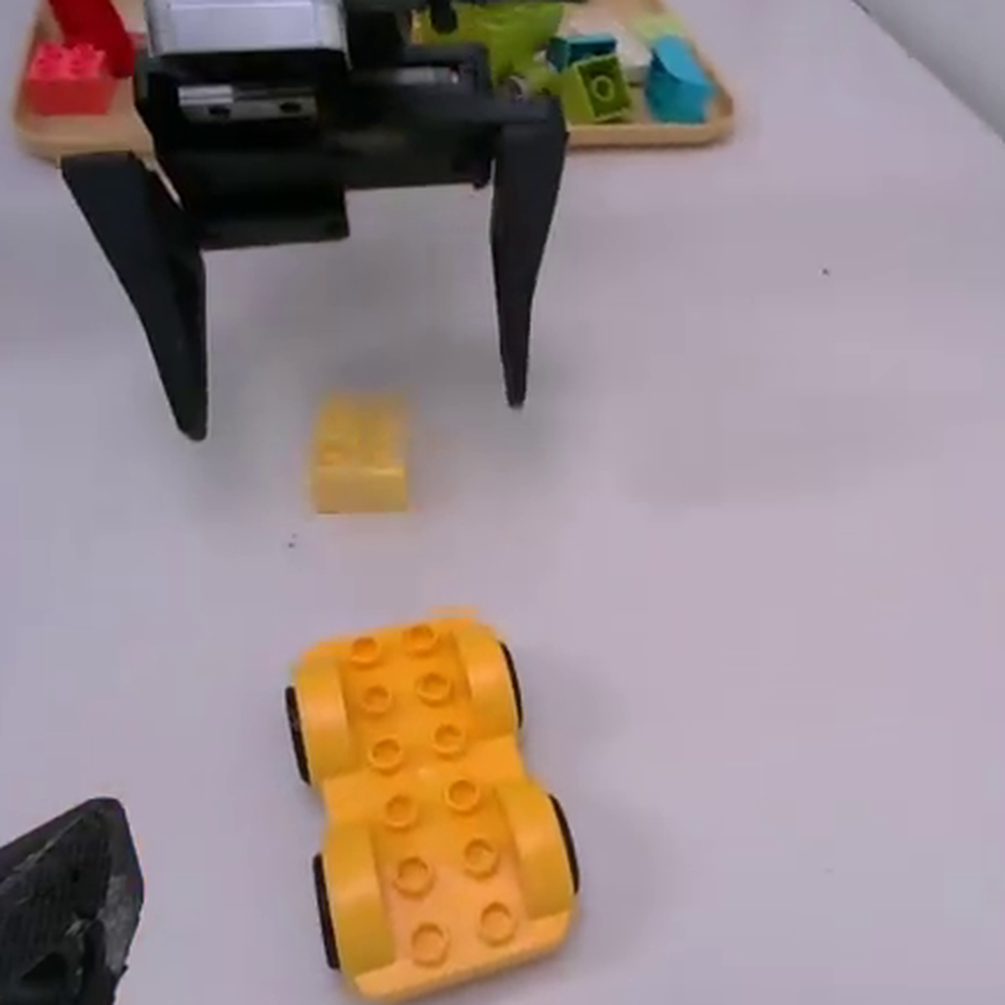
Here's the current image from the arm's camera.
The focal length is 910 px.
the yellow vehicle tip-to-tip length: 96 mm.
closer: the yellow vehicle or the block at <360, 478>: The yellow vehicle.
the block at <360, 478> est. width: 31 mm.
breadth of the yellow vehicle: 52 mm.
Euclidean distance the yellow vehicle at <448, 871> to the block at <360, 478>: 138 mm.
